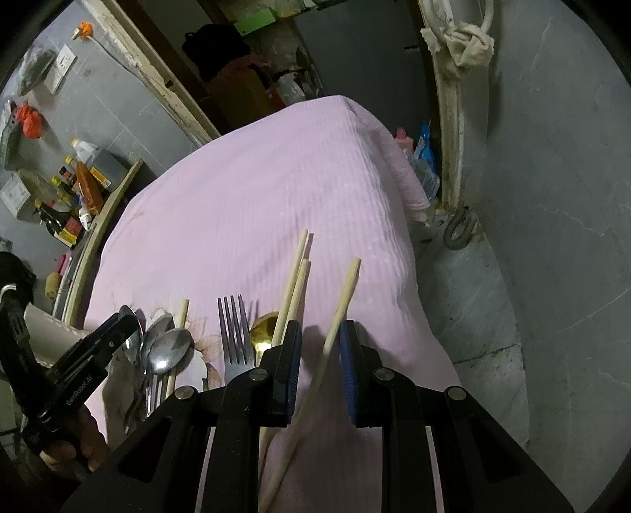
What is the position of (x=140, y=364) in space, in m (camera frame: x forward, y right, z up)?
(0.159, -0.155, -0.086)

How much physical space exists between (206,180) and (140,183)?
617 mm

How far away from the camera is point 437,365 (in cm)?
11.2

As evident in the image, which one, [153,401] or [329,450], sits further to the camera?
[153,401]

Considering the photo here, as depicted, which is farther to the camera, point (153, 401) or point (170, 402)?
point (153, 401)

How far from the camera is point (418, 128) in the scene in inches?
36.71

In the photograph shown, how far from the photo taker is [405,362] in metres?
0.108

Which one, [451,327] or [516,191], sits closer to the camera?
[516,191]

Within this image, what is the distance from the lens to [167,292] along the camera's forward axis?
7.61 inches

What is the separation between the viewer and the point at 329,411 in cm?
10.6

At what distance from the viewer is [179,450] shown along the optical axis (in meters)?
0.042

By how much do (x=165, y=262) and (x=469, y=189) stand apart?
967 mm

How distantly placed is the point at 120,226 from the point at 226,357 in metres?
0.366

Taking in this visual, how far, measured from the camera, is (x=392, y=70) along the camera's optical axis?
0.686m

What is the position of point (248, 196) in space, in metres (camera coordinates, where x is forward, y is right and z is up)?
(0.208, -0.062, 0.063)

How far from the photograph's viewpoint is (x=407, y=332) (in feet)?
0.375

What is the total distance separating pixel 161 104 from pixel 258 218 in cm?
60.7

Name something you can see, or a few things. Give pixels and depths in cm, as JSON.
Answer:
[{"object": "fork", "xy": [237, 336], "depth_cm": 14.5}, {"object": "spoons", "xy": [170, 349], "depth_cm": 15.0}]
